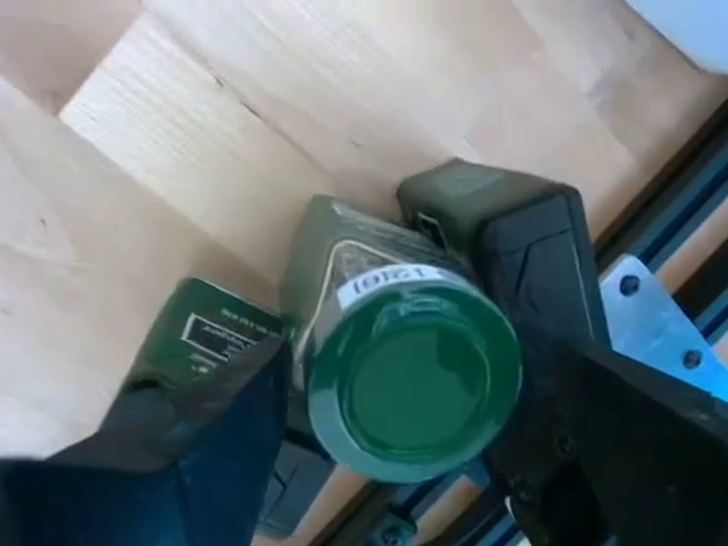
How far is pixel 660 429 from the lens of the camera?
6.1 centimetres

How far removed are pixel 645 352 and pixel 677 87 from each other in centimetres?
11.4

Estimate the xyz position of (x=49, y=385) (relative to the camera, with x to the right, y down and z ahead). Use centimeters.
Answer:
(-12.5, 4.5, 20.0)

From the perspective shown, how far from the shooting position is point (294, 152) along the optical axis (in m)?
0.19

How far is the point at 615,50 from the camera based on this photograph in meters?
0.19

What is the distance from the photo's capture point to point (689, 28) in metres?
0.18

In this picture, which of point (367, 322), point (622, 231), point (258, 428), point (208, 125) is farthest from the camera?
point (622, 231)

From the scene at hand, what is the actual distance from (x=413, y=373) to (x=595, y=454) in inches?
1.34

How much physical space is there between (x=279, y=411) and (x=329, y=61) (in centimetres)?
14.8

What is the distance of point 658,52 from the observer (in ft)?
0.65

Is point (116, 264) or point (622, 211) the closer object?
point (116, 264)

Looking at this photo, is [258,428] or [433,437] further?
[433,437]

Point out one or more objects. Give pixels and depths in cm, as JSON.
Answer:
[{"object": "black frame rail", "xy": [727, 266], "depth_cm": 21.7}, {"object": "dark tin", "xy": [211, 334], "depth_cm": 16.1}, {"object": "green-lidded jar", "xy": [416, 378], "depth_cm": 9.4}]

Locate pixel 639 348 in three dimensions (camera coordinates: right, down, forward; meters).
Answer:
(0.119, 0.033, 0.208)

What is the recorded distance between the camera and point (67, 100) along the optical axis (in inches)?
6.76

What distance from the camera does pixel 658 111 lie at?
20.4 cm

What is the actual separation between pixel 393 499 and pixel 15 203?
0.19m

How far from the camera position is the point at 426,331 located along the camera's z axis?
0.09 meters
